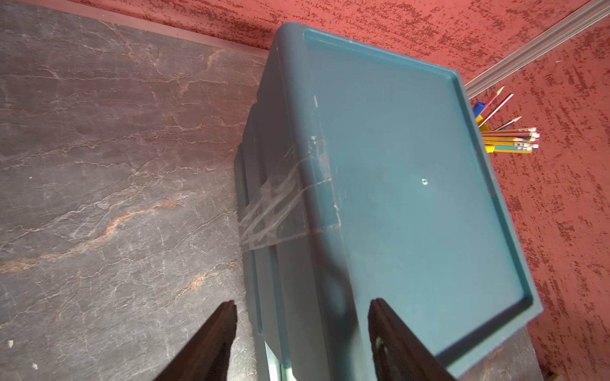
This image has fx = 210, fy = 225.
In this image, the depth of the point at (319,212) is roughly 10.7 cm.
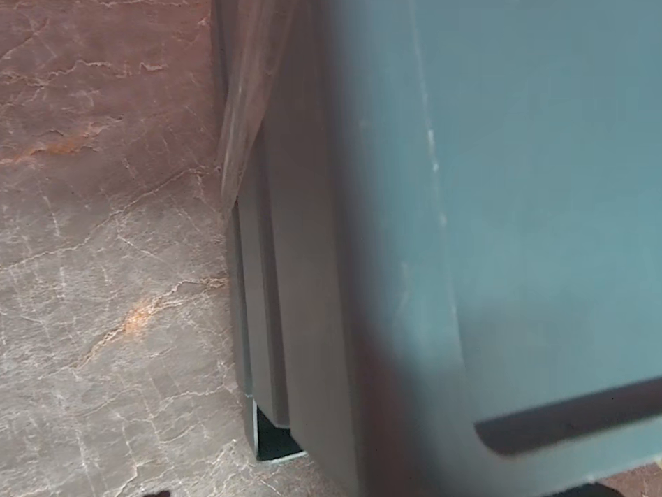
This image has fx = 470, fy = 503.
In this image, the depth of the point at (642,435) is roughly 7.4 cm.
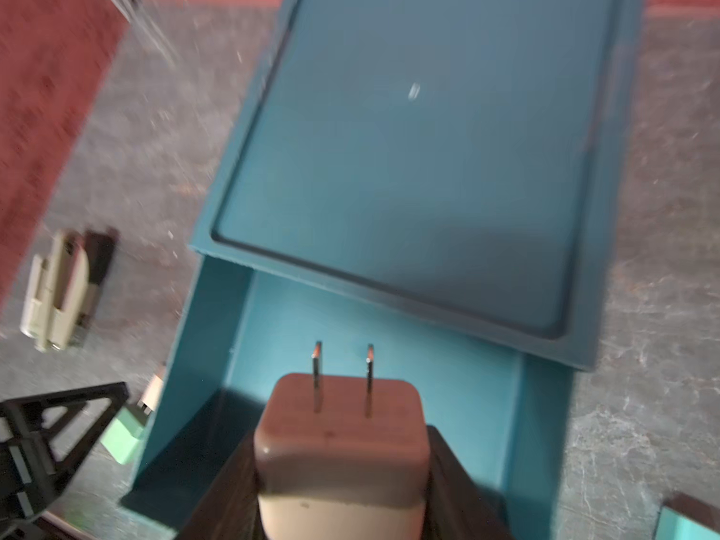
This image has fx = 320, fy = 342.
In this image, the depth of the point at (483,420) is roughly 18.9 cm.
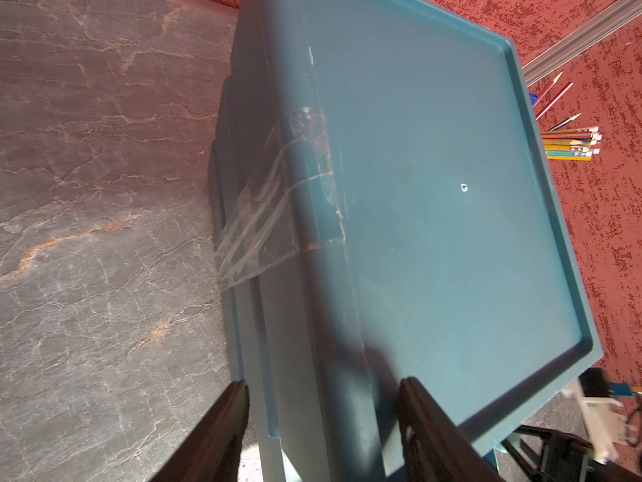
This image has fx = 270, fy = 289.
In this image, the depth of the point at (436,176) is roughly 13.1 cm.
